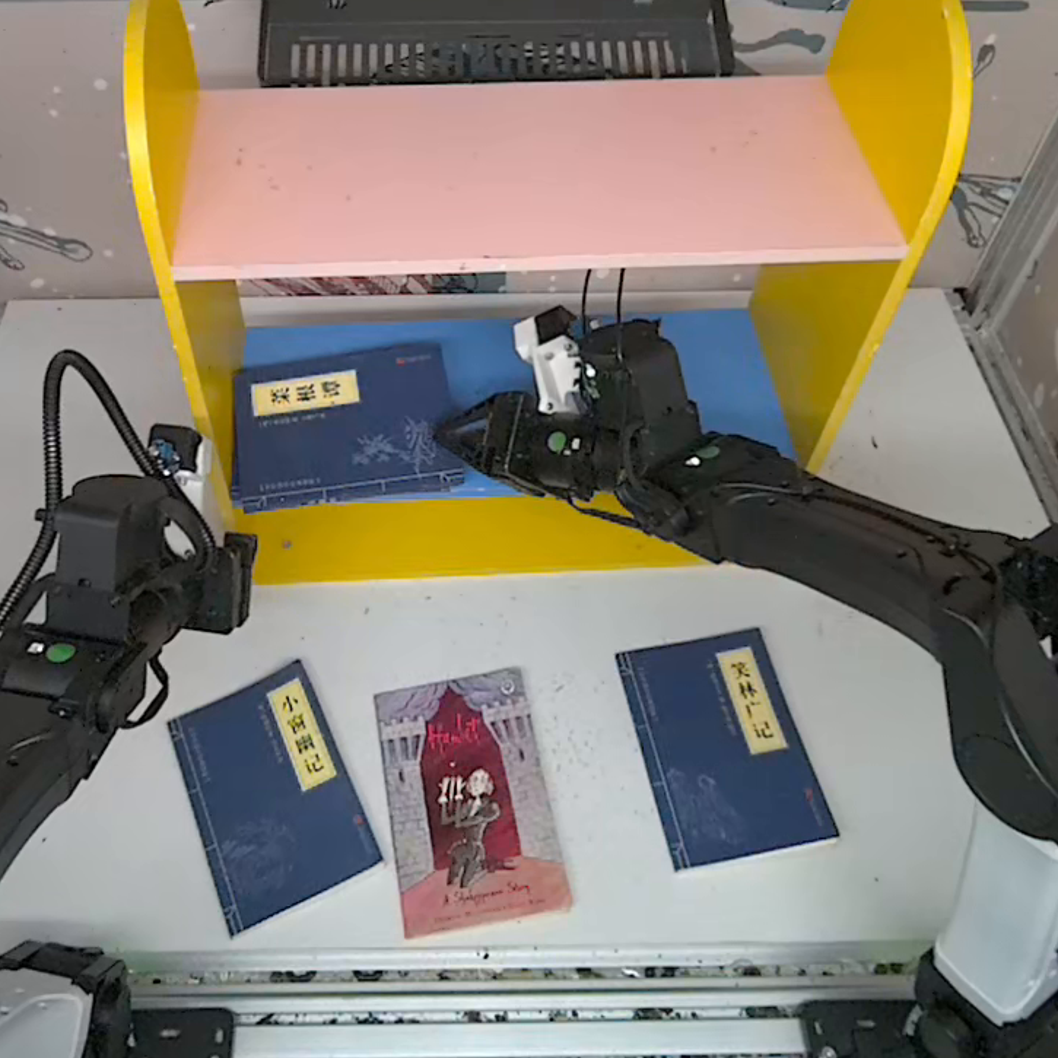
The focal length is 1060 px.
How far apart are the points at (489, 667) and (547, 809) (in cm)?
13.3
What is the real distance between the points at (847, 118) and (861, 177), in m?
0.072
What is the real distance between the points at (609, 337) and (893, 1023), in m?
0.530
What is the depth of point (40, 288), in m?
1.248
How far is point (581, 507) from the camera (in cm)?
80.7
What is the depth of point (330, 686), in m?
0.926
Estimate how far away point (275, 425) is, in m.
0.910
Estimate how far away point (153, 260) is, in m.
0.684
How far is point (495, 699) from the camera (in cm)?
90.9
